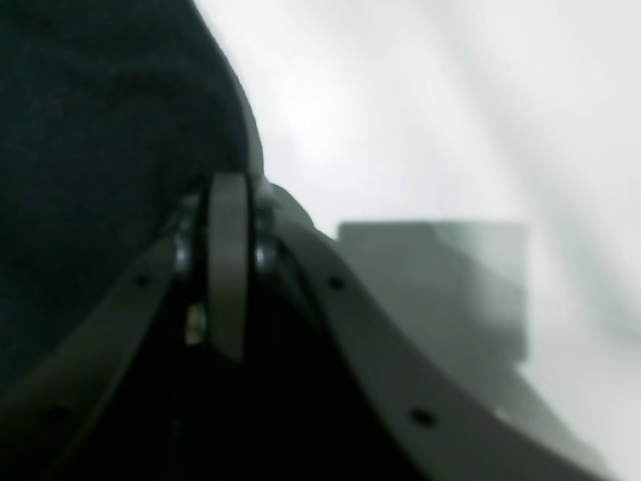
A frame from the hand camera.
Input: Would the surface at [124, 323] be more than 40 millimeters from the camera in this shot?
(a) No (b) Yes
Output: (b)
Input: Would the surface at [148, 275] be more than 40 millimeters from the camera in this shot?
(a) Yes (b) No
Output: (a)
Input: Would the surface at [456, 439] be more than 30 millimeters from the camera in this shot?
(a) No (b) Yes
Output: (b)
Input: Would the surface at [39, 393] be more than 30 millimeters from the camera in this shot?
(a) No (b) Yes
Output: (b)
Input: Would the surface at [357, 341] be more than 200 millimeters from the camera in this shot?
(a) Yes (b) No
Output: (b)
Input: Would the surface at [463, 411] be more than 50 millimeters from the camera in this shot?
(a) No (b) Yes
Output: (b)
